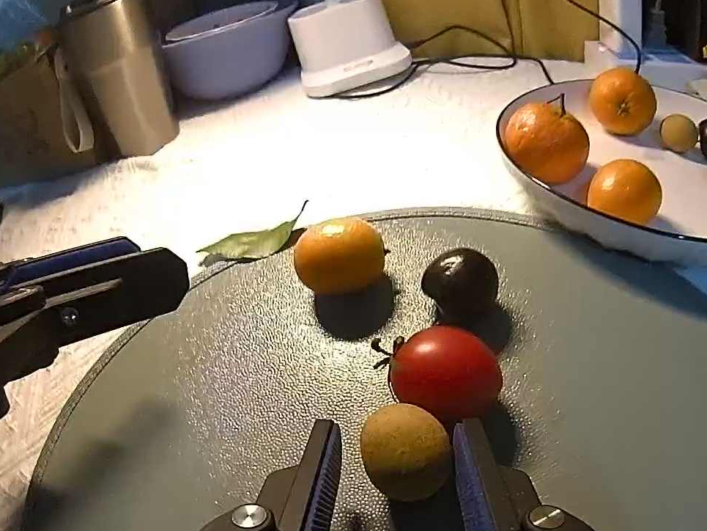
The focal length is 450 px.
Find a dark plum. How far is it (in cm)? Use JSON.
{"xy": [459, 283], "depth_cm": 15.8}
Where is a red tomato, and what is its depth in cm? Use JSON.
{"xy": [445, 375], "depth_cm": 12.8}
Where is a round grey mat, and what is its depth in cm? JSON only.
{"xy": [659, 436], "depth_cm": 12.6}
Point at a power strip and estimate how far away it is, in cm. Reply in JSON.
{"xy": [604, 55], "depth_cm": 31.6}
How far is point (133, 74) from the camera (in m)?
0.289
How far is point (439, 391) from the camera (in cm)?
12.7
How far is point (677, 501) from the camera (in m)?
0.110
